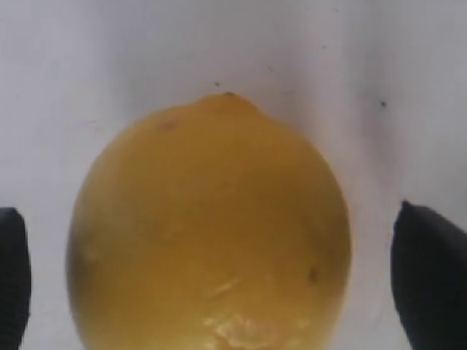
tool tip to the yellow lemon at column 212, row 250 = 2.9 cm
